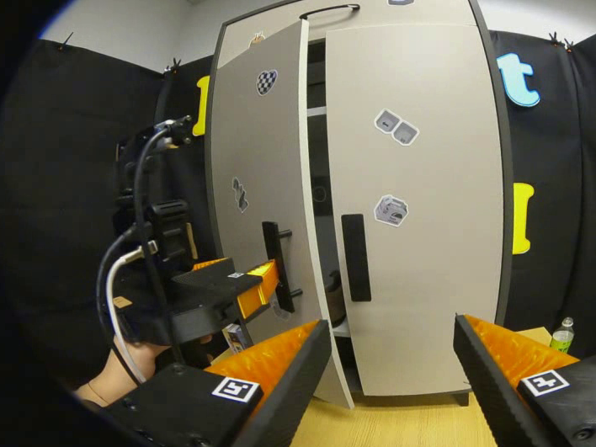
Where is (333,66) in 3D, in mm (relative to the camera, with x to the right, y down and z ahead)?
(38, -277, 358)

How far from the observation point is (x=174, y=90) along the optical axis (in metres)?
1.06

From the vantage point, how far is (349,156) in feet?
1.23

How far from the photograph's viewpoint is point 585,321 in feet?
1.93

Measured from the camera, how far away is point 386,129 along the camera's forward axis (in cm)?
34.7

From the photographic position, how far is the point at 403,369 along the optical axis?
43.4cm

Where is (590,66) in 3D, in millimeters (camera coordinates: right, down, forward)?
(1134, -752, 406)

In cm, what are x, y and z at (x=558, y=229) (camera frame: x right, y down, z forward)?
(104.9, 5.8, 72.6)

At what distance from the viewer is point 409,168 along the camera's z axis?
346 mm

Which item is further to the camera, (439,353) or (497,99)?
(439,353)

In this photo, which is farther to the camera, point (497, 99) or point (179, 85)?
point (179, 85)

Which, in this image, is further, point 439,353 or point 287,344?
point 439,353

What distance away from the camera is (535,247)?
78.3 cm

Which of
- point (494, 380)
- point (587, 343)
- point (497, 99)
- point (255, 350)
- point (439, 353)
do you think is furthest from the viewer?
point (587, 343)

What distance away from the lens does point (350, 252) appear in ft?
1.32

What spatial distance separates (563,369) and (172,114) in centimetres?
138.6

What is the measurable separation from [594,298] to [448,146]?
111.3cm

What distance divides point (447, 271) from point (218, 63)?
647 millimetres

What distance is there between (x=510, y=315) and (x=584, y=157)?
0.89 m

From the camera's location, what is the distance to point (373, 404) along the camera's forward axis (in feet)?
1.81

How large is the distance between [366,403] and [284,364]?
0.68 metres

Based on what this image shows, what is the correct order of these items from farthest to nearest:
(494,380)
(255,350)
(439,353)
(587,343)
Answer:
(587,343) → (439,353) → (255,350) → (494,380)

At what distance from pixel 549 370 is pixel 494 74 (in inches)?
17.17
